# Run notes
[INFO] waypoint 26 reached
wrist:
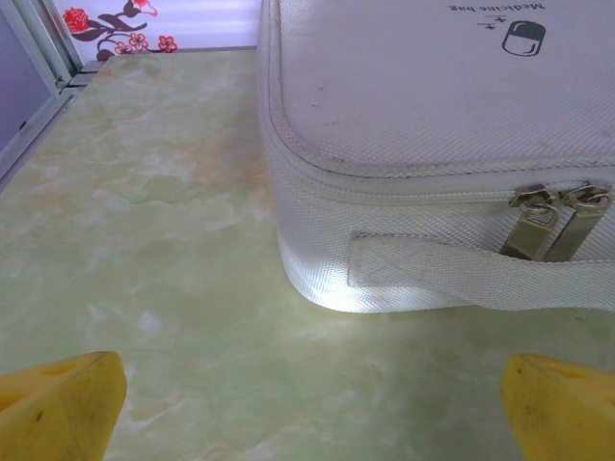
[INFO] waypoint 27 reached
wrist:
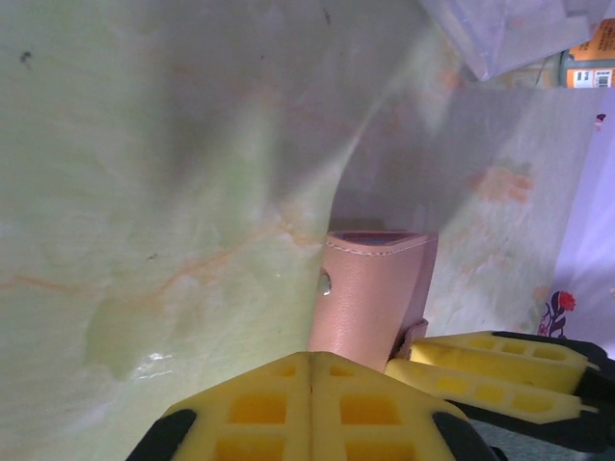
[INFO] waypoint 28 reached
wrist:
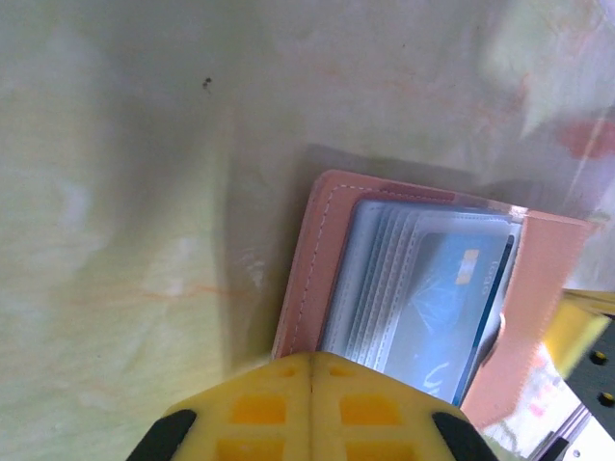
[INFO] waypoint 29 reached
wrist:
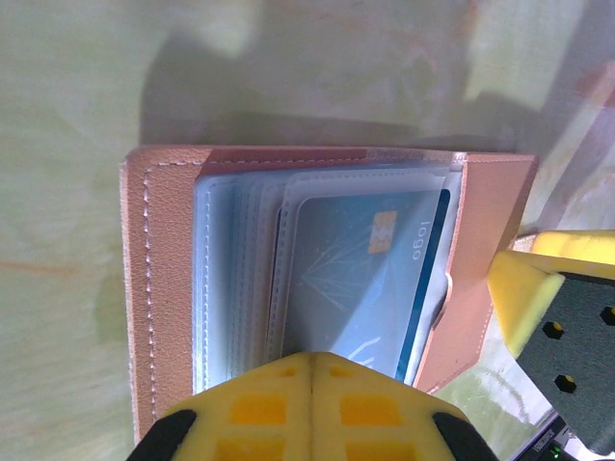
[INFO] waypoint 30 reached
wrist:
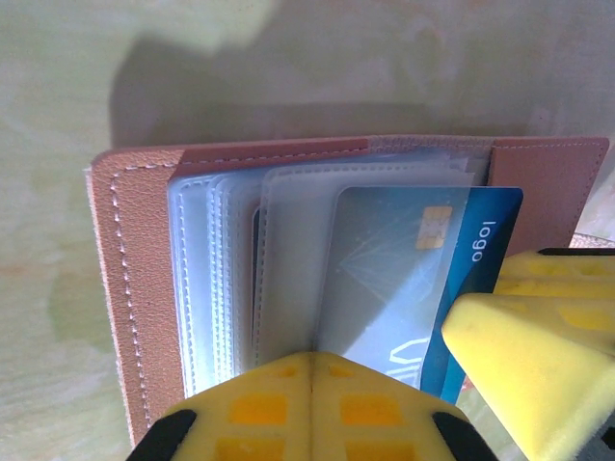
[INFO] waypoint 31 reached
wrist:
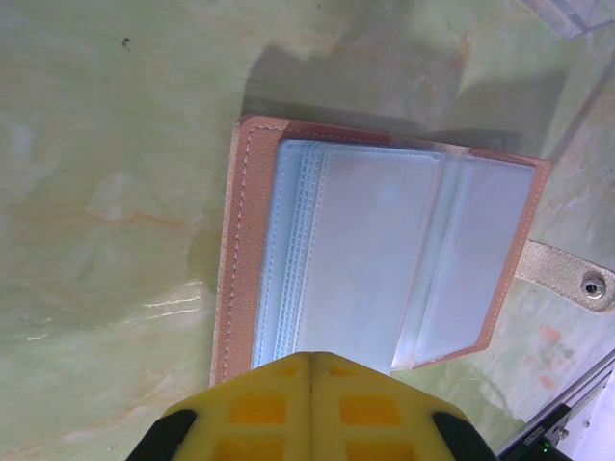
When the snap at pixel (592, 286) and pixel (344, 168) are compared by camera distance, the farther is the snap at pixel (592, 286).
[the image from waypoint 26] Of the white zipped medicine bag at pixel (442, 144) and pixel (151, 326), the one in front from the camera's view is the white zipped medicine bag at pixel (442, 144).
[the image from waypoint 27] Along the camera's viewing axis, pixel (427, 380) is 12.9 centimetres out.
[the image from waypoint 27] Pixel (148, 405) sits 9.4 centimetres from the camera.
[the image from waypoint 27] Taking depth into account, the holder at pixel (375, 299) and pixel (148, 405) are 7.5 centimetres apart.
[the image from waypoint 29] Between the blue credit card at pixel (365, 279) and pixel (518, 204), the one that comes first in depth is the blue credit card at pixel (365, 279).
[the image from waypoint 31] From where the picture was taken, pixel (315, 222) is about 10.9 centimetres away.
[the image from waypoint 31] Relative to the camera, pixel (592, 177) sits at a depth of 26.7 centimetres.
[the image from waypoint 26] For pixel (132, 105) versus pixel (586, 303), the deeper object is pixel (132, 105).
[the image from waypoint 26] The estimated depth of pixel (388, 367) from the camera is 16.7 centimetres.
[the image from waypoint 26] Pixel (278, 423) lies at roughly 15.3 centimetres from the camera.
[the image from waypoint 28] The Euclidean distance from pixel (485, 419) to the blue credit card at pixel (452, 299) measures 9.1 centimetres.
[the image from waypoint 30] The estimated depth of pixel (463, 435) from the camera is 5.8 centimetres.
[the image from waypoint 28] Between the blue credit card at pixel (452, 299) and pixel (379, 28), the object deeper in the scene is the blue credit card at pixel (452, 299).
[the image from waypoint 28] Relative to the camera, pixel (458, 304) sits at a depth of 11.2 centimetres.
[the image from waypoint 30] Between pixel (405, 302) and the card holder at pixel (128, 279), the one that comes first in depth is the card holder at pixel (128, 279).
